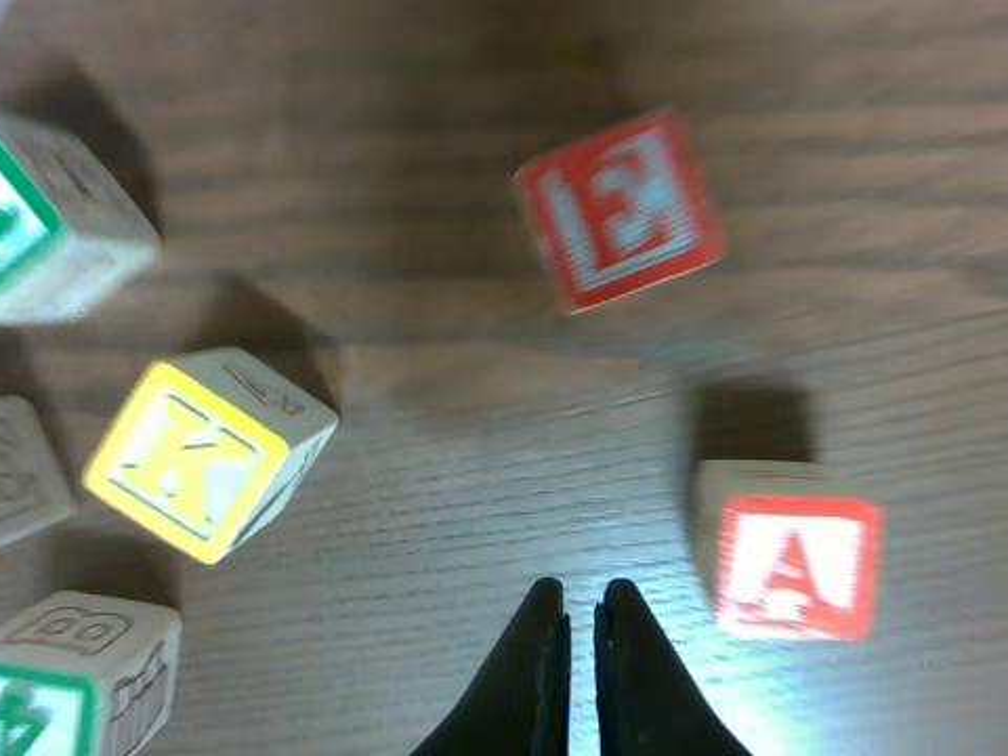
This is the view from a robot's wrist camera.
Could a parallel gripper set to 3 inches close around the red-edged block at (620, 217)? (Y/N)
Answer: Y
